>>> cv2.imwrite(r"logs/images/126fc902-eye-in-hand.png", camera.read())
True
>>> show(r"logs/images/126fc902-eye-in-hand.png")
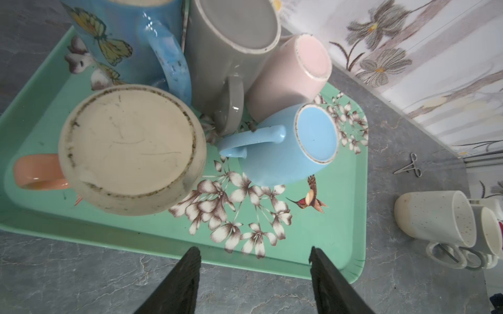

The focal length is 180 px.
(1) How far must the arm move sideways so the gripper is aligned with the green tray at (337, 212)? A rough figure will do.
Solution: right: 14 cm
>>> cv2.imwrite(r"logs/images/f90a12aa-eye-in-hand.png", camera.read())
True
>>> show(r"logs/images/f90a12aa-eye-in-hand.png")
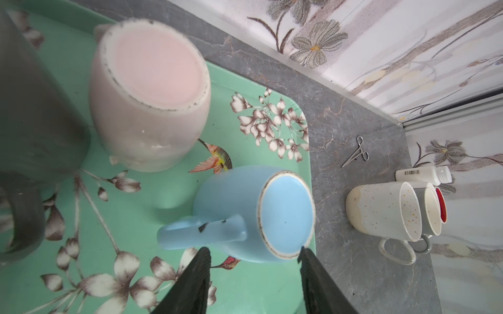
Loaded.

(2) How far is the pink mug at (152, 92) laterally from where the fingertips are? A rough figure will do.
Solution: left: 5 cm
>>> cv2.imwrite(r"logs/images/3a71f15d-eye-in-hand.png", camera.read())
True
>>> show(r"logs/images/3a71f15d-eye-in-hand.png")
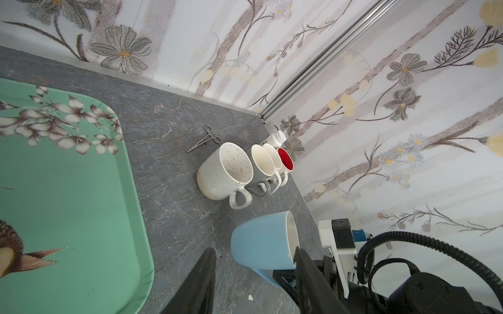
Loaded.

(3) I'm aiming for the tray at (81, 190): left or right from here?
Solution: left
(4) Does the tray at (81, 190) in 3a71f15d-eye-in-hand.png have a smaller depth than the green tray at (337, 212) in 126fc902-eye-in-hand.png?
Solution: yes
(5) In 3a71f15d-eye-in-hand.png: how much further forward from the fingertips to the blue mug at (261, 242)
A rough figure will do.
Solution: 12 cm
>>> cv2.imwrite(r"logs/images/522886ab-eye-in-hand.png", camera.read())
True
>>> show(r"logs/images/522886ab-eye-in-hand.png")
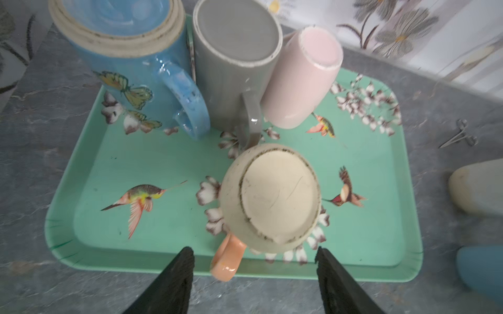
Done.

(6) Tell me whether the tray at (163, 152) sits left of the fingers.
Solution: yes
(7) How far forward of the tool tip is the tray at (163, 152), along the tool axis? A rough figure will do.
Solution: 13 cm
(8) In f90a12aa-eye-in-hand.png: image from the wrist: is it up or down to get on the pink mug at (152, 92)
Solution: up
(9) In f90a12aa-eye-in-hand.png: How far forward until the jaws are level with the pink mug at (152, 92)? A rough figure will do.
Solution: 3 cm
